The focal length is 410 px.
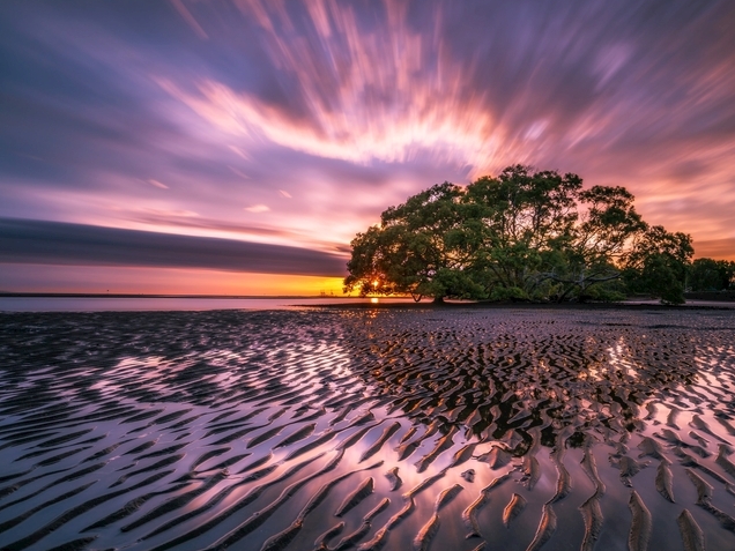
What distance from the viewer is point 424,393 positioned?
8.32m

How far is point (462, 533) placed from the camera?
3.66m

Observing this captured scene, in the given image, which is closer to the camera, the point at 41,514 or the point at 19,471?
the point at 41,514

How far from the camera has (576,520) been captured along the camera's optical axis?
372 centimetres

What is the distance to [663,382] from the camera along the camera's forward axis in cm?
864

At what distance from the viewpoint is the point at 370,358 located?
12433 mm

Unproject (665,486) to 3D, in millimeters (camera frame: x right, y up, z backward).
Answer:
(3188, -2230, -4230)

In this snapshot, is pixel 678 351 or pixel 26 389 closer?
pixel 26 389

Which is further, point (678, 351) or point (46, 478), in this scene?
point (678, 351)

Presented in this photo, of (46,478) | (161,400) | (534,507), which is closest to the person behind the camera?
(534,507)

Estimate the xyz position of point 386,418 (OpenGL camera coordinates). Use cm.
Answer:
(39, -225, -679)

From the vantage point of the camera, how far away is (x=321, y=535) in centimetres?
374

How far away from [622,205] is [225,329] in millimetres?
46698

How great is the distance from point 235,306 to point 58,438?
48571 mm

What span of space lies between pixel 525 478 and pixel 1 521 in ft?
16.2

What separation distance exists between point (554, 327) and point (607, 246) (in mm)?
33967

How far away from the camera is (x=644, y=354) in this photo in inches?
494

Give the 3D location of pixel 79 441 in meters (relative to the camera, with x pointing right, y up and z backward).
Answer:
(-3.75, -2.18, -6.21)

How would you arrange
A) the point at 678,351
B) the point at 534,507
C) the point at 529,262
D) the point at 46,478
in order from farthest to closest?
the point at 529,262, the point at 678,351, the point at 46,478, the point at 534,507

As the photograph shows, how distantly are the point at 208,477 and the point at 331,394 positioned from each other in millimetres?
3604

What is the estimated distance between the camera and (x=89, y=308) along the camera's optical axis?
145 feet

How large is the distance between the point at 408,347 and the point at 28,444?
1042 centimetres

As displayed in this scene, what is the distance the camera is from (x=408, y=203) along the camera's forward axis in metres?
55.3
